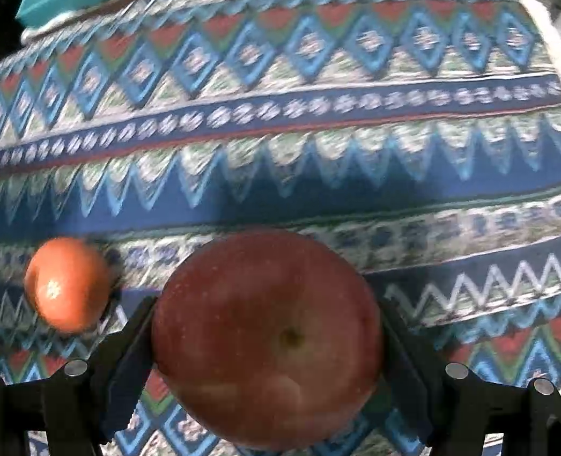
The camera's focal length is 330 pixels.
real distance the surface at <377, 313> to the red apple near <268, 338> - 3.7 centimetres
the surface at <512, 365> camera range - 12.5 centimetres
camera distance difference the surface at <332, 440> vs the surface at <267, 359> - 5.2 centimetres
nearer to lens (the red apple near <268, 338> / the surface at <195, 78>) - the red apple near <268, 338>
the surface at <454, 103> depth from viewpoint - 16.2 centimetres
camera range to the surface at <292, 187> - 16.6 centimetres
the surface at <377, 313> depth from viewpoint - 9.7 centimetres
